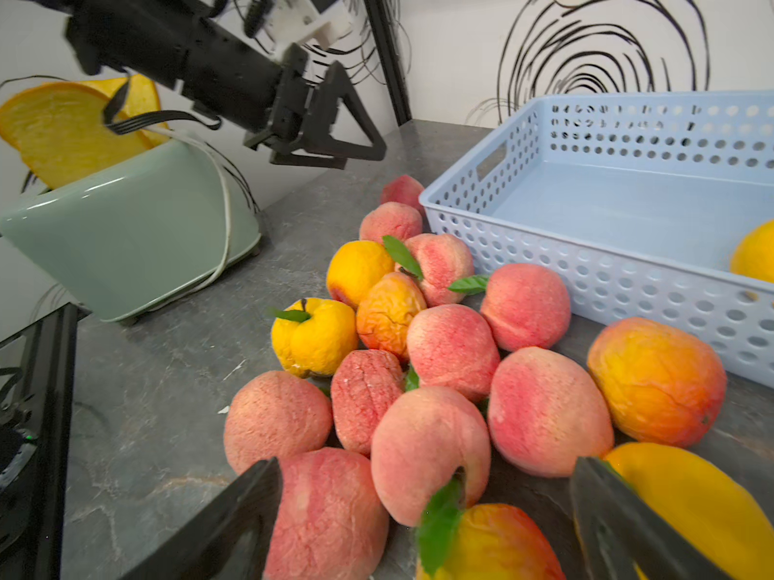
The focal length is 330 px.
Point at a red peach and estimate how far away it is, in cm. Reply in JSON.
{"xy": [431, 438], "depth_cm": 16.3}
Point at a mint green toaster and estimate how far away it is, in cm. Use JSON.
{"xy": [124, 234], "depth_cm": 38.8}
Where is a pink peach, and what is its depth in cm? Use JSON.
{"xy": [279, 419], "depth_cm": 21.4}
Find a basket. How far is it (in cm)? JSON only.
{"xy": [621, 190], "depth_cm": 37.7}
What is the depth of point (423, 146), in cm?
63.3
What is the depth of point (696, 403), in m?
0.163
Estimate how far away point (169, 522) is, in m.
0.246
